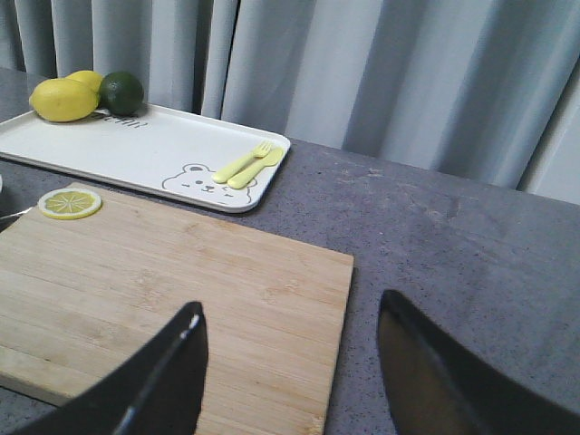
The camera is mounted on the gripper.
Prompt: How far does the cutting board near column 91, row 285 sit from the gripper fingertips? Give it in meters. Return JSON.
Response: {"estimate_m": 0.308}

